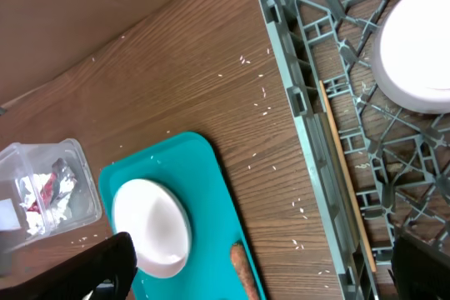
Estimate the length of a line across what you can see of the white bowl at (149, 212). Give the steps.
Actual size ≈ 19.0 cm
Edge pixels: (127, 181), (180, 270)
Apparent size = √((180 − 127)² + (270 − 181)²) = 104 px
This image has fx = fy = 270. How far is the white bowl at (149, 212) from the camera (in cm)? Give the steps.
Depth = focal length × actual size ÷ apparent size = 270 × 19.0 ÷ 104 = 49.3 cm
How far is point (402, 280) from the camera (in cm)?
8.9
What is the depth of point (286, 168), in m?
0.382
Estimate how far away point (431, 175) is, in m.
0.296
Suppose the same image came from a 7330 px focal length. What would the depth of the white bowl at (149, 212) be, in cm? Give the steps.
Depth = focal length × actual size ÷ apparent size = 7330 × 19.0 ÷ 104 = 1339.1 cm
